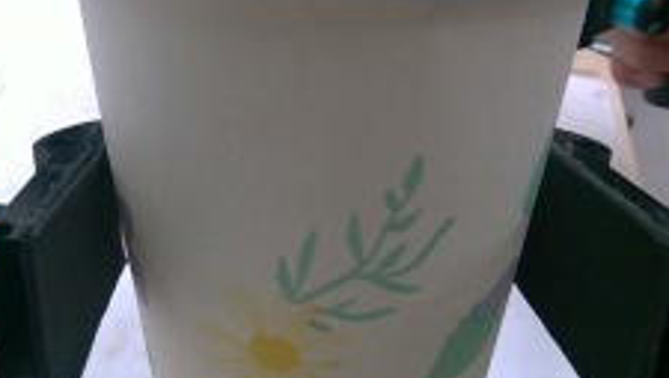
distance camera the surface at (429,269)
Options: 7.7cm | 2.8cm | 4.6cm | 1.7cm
7.7cm
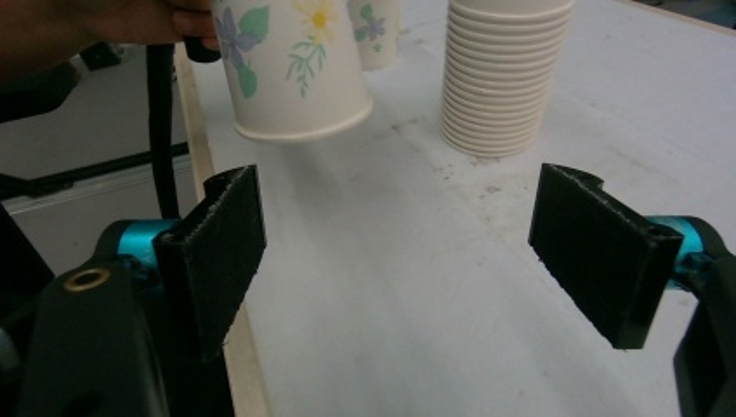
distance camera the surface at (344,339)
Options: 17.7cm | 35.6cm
17.7cm
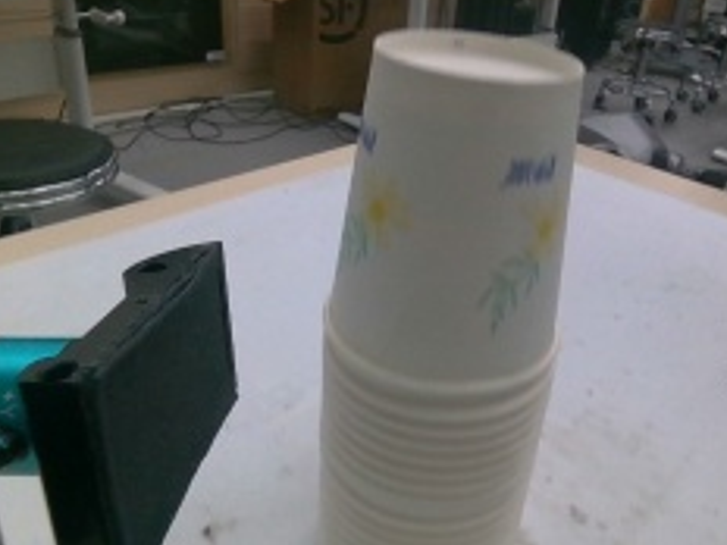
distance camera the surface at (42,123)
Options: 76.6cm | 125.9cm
125.9cm
